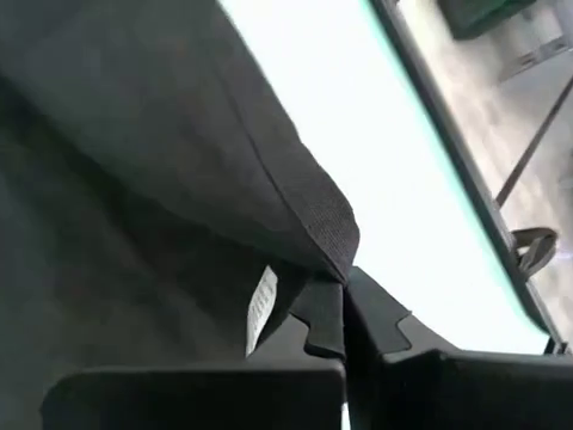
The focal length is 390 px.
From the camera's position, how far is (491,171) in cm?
238.8

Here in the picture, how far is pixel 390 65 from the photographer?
41.5cm

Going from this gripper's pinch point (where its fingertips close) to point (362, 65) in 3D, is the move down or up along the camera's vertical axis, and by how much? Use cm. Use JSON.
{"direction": "up", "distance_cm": 17.2}

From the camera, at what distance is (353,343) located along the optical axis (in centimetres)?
7.8

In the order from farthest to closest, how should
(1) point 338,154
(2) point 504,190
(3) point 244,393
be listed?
(2) point 504,190, (1) point 338,154, (3) point 244,393

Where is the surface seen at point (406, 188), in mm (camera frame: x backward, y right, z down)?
(-389, 123, -27)

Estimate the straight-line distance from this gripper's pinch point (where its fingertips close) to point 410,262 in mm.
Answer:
283

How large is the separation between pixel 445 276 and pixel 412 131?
0.518 ft

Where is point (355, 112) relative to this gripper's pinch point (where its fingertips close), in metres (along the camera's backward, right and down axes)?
(-0.261, 0.052, -0.117)

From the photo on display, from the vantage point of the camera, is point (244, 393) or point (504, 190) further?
point (504, 190)

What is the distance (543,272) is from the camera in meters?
2.423

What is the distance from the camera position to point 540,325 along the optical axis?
0.471 meters

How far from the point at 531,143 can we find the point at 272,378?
133.28 inches

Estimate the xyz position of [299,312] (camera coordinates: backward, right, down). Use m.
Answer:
(-0.074, 0.002, 0.019)

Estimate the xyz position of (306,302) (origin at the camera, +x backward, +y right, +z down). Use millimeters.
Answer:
(-78, 4, 18)

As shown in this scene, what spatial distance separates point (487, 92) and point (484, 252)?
8.681 feet

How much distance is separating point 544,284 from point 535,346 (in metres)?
2.381

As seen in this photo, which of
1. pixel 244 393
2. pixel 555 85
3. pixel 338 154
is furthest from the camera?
pixel 555 85

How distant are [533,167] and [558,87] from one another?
131.5 centimetres

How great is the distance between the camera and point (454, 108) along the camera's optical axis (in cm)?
233.0

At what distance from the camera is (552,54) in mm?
2676

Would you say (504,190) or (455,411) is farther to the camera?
(504,190)

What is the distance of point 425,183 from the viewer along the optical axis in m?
0.409

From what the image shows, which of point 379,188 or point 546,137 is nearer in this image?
point 379,188

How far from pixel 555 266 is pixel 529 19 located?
1902 millimetres

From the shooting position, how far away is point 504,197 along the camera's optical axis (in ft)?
7.820

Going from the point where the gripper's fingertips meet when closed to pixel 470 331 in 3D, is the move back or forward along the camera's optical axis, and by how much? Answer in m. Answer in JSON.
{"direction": "forward", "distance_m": 0.287}
